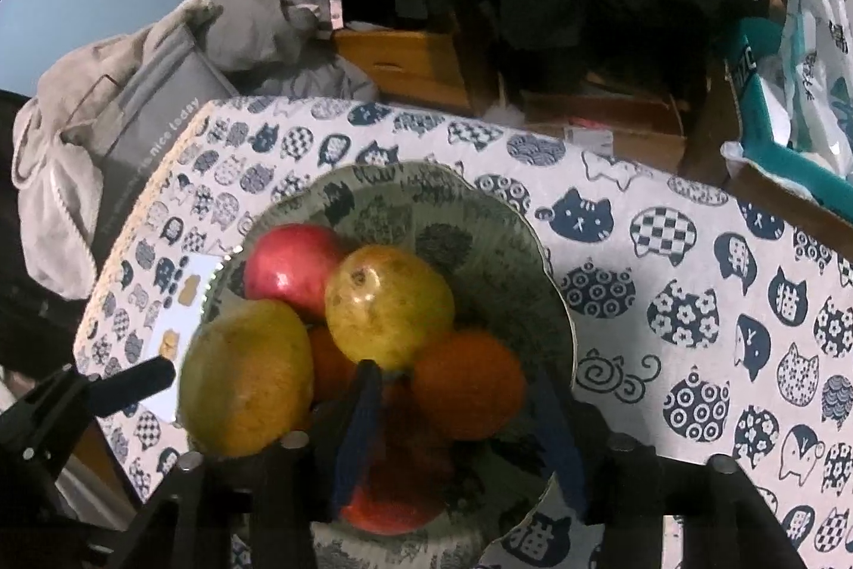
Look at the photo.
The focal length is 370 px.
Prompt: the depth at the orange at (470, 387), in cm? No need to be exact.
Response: 16

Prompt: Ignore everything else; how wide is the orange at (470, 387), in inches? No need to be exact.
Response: 2

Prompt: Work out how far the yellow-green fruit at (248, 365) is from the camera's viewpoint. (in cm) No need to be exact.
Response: 13

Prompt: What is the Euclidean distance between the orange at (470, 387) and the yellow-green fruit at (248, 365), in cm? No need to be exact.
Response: 10

